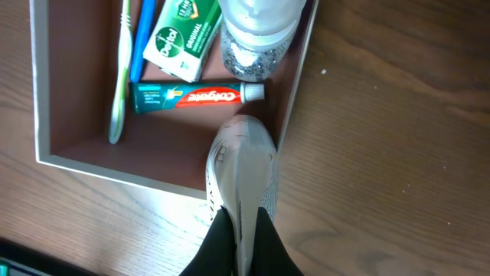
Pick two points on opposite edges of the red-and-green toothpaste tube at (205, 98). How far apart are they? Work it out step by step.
True span ≈ 14.0 cm
Endpoints: (132, 98), (263, 98)
Apparent span = 263 − 132 = 131 px
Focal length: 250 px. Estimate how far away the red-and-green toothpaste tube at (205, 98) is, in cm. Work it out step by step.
Distance = focal length × true span ÷ apparent span = 250 × 14.0 ÷ 131 = 26.7 cm
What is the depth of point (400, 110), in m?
0.26
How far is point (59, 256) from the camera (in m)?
0.35
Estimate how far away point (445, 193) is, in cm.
28.0
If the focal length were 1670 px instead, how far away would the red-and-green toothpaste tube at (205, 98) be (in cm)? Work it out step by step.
Distance = focal length × true span ÷ apparent span = 1670 × 14.0 ÷ 131 = 178.5 cm
